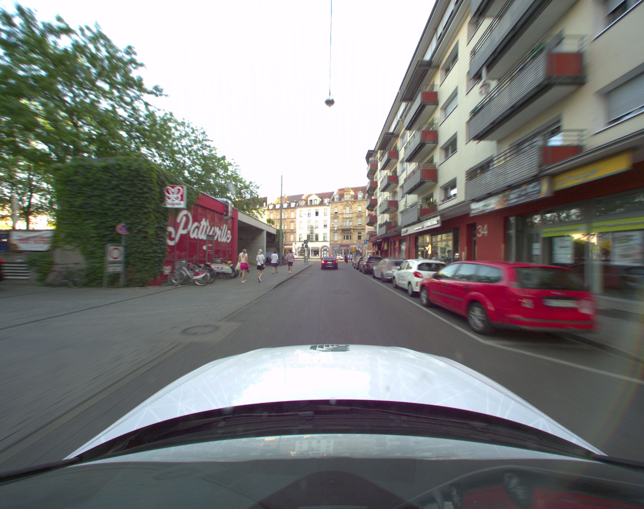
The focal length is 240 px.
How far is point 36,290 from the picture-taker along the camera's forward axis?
9.33 meters

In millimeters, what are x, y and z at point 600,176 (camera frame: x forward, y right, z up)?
(6004, 6838, 1874)

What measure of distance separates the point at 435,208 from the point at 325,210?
56.8 meters

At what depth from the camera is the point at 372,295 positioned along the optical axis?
9.38 metres

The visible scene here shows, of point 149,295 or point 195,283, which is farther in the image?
point 195,283

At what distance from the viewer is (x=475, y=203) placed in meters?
10.8

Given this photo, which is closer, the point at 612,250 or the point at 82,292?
the point at 612,250

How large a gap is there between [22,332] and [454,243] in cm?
1870

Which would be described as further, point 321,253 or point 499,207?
point 321,253

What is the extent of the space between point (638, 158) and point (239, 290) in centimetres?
1283

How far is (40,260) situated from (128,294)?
201 inches

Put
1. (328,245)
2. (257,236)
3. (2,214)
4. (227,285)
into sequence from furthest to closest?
(328,245), (2,214), (257,236), (227,285)

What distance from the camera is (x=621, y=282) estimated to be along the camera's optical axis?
358 inches

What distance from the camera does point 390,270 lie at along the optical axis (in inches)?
550

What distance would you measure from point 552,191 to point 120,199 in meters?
15.7

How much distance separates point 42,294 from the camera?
28.2 feet

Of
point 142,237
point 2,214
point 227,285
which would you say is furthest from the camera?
point 2,214

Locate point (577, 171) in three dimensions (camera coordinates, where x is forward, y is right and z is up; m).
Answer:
(6.59, 6.85, 2.19)

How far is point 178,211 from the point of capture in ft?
40.0

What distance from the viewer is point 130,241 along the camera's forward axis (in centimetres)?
1002

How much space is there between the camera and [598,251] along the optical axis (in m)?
7.27

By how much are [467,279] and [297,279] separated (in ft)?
37.5

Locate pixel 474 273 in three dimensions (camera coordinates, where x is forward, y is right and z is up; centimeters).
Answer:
(536, 329, -44)
